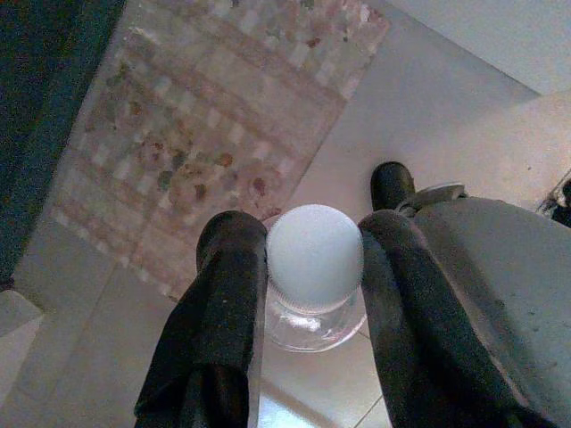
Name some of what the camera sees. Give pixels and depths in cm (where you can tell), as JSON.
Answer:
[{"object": "clear bottle", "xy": [314, 299]}, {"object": "rug", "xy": [214, 115], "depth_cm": 63.8}]

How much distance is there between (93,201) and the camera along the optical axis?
0.709 metres

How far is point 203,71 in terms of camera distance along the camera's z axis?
2.057 feet

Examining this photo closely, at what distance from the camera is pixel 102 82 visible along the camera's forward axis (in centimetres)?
66.0

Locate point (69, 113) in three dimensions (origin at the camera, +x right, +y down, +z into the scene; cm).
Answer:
(-39.5, -17.8, 65.4)

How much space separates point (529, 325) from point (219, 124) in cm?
59.6

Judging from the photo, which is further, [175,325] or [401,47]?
[401,47]

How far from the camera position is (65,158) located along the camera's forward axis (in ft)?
2.298

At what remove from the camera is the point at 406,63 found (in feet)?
1.900

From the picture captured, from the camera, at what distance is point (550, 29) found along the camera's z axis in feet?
1.336

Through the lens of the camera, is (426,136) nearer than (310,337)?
No

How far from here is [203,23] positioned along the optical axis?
61.1 centimetres

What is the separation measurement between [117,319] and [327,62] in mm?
651

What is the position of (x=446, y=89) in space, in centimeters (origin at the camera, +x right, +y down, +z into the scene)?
(25.1, -19.5, 57.7)

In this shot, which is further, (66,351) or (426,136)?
(66,351)

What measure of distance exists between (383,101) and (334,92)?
8.1 cm

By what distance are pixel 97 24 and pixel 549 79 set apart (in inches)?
27.28

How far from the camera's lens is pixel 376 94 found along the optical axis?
59.3 cm
